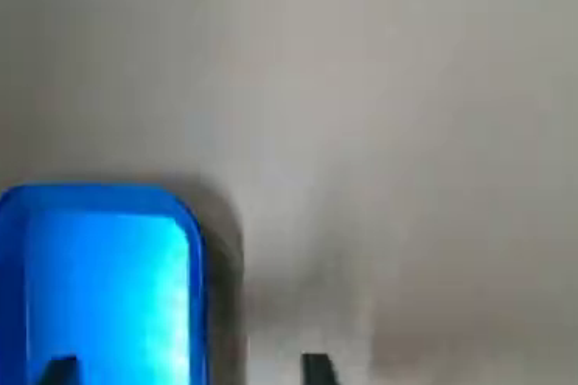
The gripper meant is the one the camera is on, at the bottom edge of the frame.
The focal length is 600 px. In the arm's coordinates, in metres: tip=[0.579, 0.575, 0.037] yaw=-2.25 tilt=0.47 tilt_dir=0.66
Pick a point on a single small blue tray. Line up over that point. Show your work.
Single small blue tray: at (101, 317)
Spot straight below the gripper: (253, 336)
Error right in the picture ≈ -0.057 m
Error up in the picture ≈ 0.000 m
Picture right, in the arm's axes = (cos(yaw), sin(yaw)) = (cos(-2.25), sin(-2.25)) = (-0.628, -0.778)
Picture up, in the arm's axes = (-sin(yaw), cos(yaw)) = (0.778, -0.628)
Move = error right × picture right + error up × picture up = -0.057 × (-0.628, -0.778) + 0.000 × (0.778, -0.628) = (0.036, 0.044) m
Target = tip + move = (0.579, 0.575) + (0.036, 0.044) = (0.615, 0.619) m
Length of the move = √(0.036² + 0.044²) = 0.057 m
Lined up before the move (within 0.02 m)? 0.057 ≥ 0.02, so no
